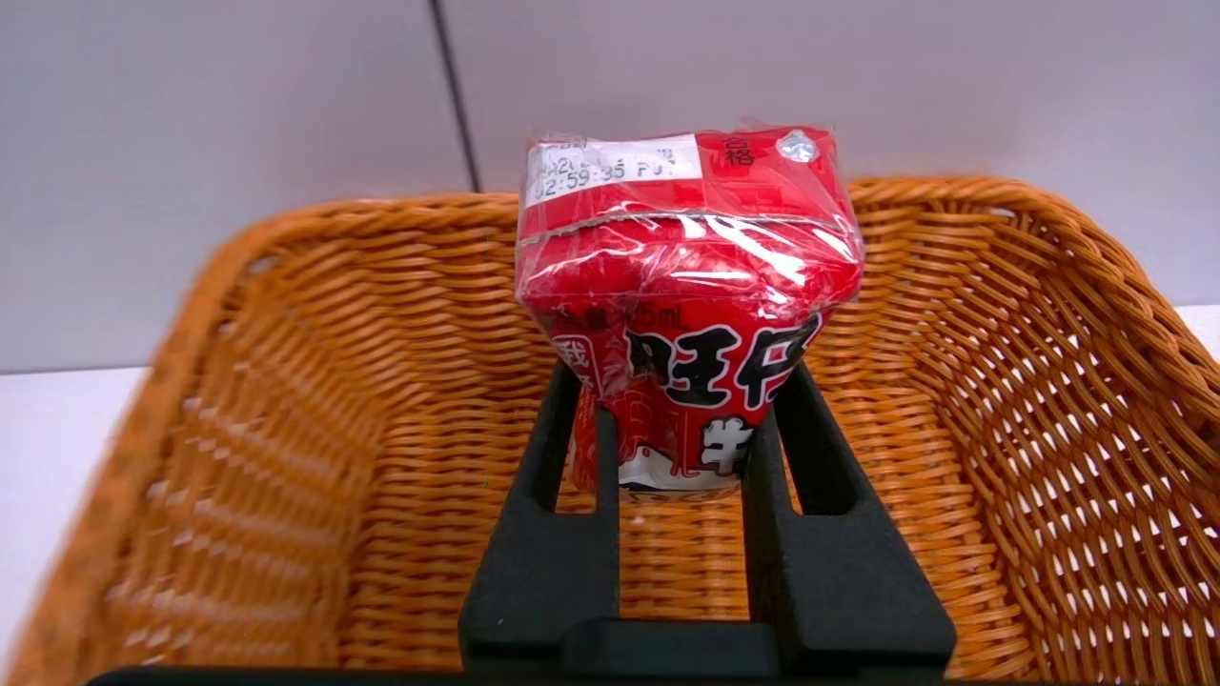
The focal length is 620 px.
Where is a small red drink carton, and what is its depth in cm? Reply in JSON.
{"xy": [681, 314], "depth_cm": 7.7}
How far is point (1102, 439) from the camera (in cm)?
19.1
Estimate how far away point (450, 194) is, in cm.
21.8
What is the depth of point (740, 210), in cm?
7.9
